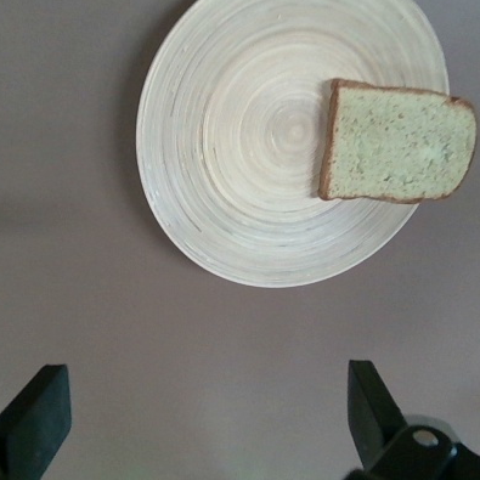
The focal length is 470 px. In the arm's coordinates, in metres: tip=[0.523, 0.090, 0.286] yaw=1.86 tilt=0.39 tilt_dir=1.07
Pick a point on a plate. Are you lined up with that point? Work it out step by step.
Plate: pixel (232, 114)
Where the gripper would land: (143, 169)
Gap right in the image ~ 0.086 m
Gap up in the image ~ 0.032 m
Image right, in the arm's axes = (cos(yaw), sin(yaw)) = (cos(1.86), sin(1.86)) = (-0.285, 0.958)
Image up, in the arm's axes = (-sin(yaw), cos(yaw)) = (-0.958, -0.285)
Move = gap right * image right + gap up * image up = 0.086 * (-0.285, 0.958) + 0.032 * (-0.958, -0.285) = (-0.055, 0.073) m
Goal = tip + move = (0.523, 0.090) + (-0.055, 0.073) = (0.468, 0.163) m
Distance to move = sqrt((-0.055)**2 + 0.073**2) = 0.091 m
Lined up (within 0.02 m)? 0.091 >= 0.02, so no
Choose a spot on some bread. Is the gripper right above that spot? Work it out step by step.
Bread: pixel (400, 145)
Where the gripper would land: (143, 169)
Gap right in the image ~ 0.241 m
Gap up in the image ~ -0.002 m
Image right, in the arm's axes = (cos(yaw), sin(yaw)) = (cos(1.86), sin(1.86)) = (-0.285, 0.958)
Image up, in the arm's axes = (-sin(yaw), cos(yaw)) = (-0.958, -0.285)
Move = gap right * image right + gap up * image up = 0.241 * (-0.285, 0.958) + (-0.002) * (-0.958, -0.285) = (-0.067, 0.231) m
Goal = tip + move = (0.523, 0.090) + (-0.067, 0.231) = (0.456, 0.321) m
Distance to move = sqrt((-0.067)**2 + 0.231**2) = 0.241 m
Lined up (within 0.02 m)? 0.241 >= 0.02, so no
